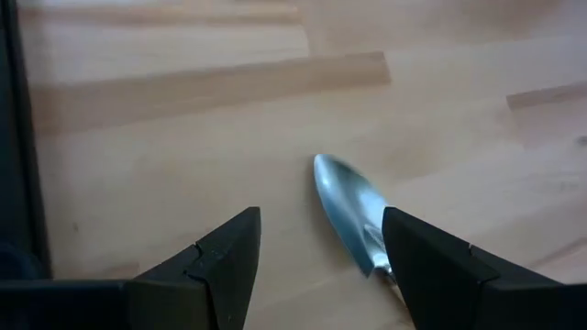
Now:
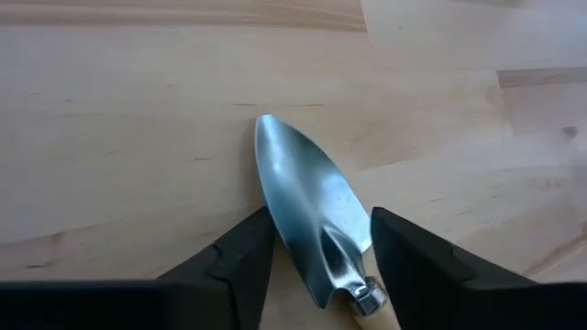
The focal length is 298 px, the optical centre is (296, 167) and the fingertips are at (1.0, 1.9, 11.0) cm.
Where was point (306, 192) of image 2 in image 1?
[350, 204]
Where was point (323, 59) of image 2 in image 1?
[362, 107]
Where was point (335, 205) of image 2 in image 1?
[371, 211]
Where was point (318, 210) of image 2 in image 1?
[359, 215]
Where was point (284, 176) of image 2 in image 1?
[335, 192]
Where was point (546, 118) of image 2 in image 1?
[556, 132]
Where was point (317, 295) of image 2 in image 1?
[363, 269]
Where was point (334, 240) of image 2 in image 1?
[371, 234]
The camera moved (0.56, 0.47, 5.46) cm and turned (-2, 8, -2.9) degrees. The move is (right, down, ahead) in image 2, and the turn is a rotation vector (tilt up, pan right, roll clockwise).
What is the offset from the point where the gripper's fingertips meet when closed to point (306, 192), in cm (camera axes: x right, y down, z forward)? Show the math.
Same point in image 1: (350, 204)
Lens distortion: small
Without the rotation = (350, 204) rotated by (2, -8, 2.9) degrees = (306, 195)
Parallax in y = 195 - 192 = 3 px, too small to triangulate
Depth ≈ 9.6 cm
Right of the camera = (x - centre x) × depth / focal length = (306 - 296) × 9.6 / 298 = 0.3 cm
Down from the camera = (y - centre y) × depth / focal length = (192 - 167) × 9.6 / 298 = 0.8 cm
From the fingertips = (right, down, depth) - fingertips = (0.3, 0.8, 9.6) - (1.0, 1.9, 11.0) = (-0.7, -1.1, -1.4) cm
Would the fingertips close on that exact spot? maybe
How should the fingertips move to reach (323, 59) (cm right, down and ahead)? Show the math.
Same point in image 1: (362, 107)
Lens distortion: small
Without the rotation = (362, 107) rotated by (2, -8, 2.9) degrees = (323, 100)
Parallax in y = 100 - 59 = 41 px
Pixels from centre = 100 - 167 = -67 px
Depth = (focal length × move down - pixels from centre × move ahead) / parallax = (298 × 0.47 - (-67) × 5.46) / 41 = (140.06 - (-365.82)) / 41 = 505.88 / 41 = 12.3 cm
Right of the camera = (x - centre x) × depth / focal length = (323 - 296) × 12.3 / 298 = 1.1 cm
Down from the camera = (y - centre y) × depth / focal length = (59 - 167) × 12.3 / 298 = -4.5 cm
From the fingertips = (right, down, depth) - fingertips = (1.1, -4.5, 12.3) - (1.0, 1.9, 11.0) = (0.1, -6.4, 1.3) cm
Would the fingertips close on that exact spot? no
